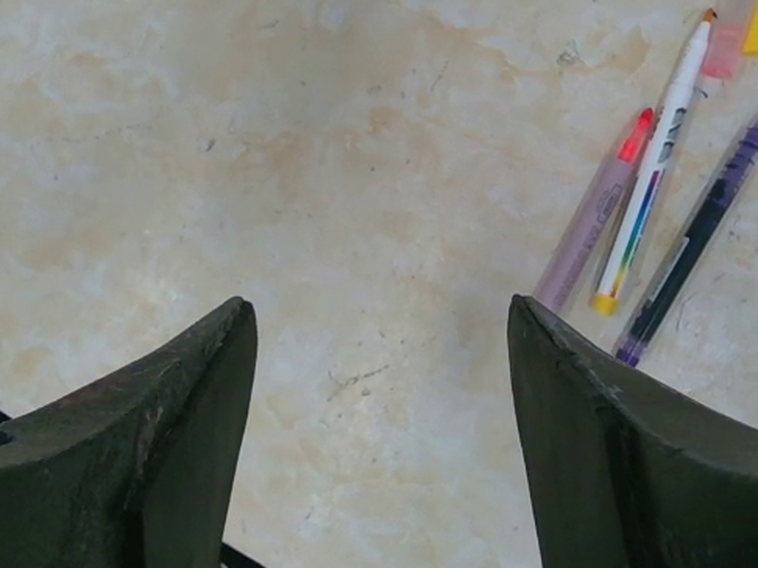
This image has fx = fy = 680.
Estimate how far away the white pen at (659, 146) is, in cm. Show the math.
Actual size: about 13.5 cm
Endpoints: (600, 313), (709, 9)
Apparent size = sqrt((709 - 600)^2 + (313 - 9)^2) = 323 px
Distance = focal length * actual size / apparent size = 680 * 13.5 / 323 = 28.4 cm
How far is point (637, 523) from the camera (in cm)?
7.3
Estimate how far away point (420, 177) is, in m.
0.30
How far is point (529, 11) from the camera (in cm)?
29.9
